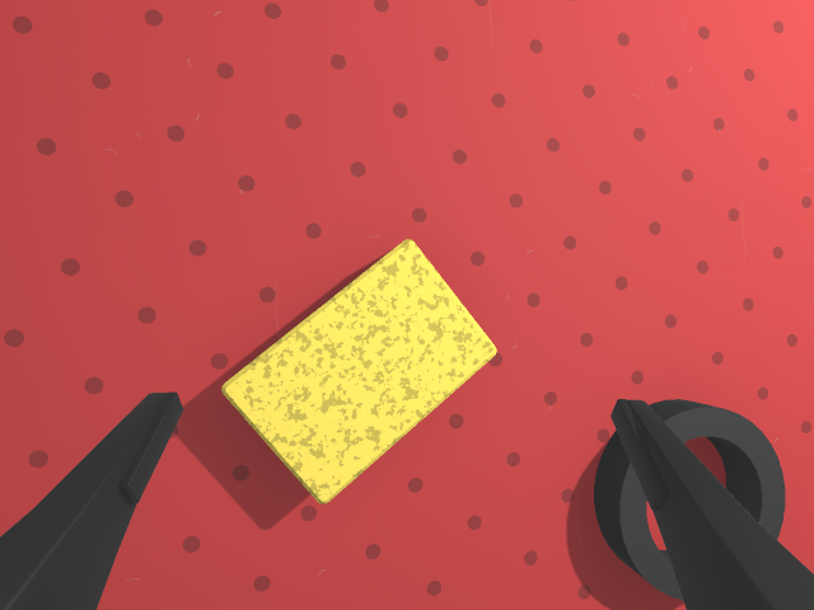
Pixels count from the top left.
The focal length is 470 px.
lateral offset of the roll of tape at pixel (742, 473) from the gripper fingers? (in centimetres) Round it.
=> right by 20
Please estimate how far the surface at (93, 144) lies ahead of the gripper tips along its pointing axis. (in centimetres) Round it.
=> 15
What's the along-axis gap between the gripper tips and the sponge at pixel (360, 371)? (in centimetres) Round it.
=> 8
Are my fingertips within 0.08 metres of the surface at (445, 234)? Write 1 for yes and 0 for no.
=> 0
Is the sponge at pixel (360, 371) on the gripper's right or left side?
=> left
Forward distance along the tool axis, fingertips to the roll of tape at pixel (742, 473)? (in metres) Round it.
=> 0.09
